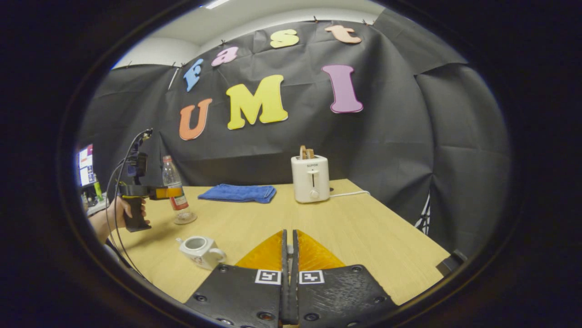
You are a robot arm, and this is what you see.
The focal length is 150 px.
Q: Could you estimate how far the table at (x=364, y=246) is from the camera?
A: approx. 8.5 in
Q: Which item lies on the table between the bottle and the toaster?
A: Cloth
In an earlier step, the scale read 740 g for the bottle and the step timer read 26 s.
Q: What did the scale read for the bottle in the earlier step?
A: The scale read 740 g for the bottle.
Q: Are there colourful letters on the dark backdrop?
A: Yes, there are several.
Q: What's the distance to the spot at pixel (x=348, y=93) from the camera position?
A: approx. 21.5 in
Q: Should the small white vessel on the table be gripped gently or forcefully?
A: Gently
